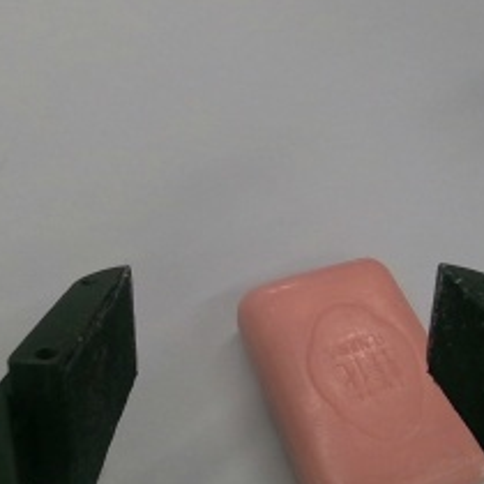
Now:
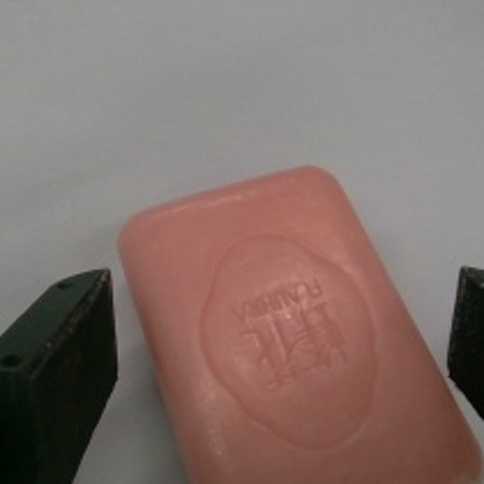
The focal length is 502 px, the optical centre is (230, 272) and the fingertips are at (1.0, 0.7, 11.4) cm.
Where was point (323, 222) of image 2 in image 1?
[381, 295]
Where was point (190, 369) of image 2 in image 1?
[301, 389]
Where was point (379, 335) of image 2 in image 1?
[423, 370]
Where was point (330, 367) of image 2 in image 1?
[393, 389]
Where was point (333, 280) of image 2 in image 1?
[390, 333]
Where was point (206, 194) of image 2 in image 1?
[300, 275]
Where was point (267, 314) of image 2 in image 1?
[349, 354]
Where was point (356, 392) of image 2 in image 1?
[411, 405]
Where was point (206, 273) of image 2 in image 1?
[306, 327]
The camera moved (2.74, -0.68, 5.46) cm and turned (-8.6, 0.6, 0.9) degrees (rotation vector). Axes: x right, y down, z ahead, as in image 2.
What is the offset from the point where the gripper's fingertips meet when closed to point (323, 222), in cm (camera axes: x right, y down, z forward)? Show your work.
Same point in image 1: (381, 295)
Lens distortion: small
Corrected for the turn = (381, 295) rotated by (8.6, -0.6, -0.9) degrees = (376, 217)
Shift in x = 376 - 323 = 53 px
Pixels from centre = 376 - 230 = 146 px
Depth = (focal length * move right - pixels from centre * move ahead) / shift = (502 * 2.74 - 146 * 5.46) / 53 = (1375.48 - 797.16) / 53 = 578.32 / 53 = 10.9 cm
Right of the camera = (x - centre x) * depth / focal length = (323 - 230) * 10.9 / 502 = 2.0 cm
Down from the camera = (y - centre y) * depth / focal length = (222 - 272) * 10.9 / 502 = -1.1 cm
From the fingertips = (right, down, depth) - fingertips = (2.0, -1.1, 10.9) - (1.0, 0.7, 11.4) = (1.0, -1.8, -0.5) cm
Between the fingers? no
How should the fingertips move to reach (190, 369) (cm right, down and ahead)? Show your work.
Same point in image 1: (301, 389)
Lens distortion: small
Corrected for the turn = (301, 389) rotated by (8.6, -0.6, -0.9) degrees = (295, 311)
Shift in x = 295 - 190 = 105 px
Pixels from centre = 295 - 230 = 65 px
Depth = (focal length * move right - pixels from centre * move ahead) / shift = (502 * 2.74 - 65 * 5.46) / 105 = (1375.48 - 354.9) / 105 = 1020.58 / 105 = 9.7 cm
Right of the camera = (x - centre x) * depth / focal length = (190 - 230) * 9.7 / 502 = -0.8 cm
Down from the camera = (y - centre y) * depth / focal length = (369 - 272) * 9.7 / 502 = 1.9 cm
From the fingertips = (right, down, depth) - fingertips = (-0.8, 1.9, 9.7) - (1.0, 0.7, 11.4) = (-1.8, 1.2, -1.7) cm
Between the fingers? yes
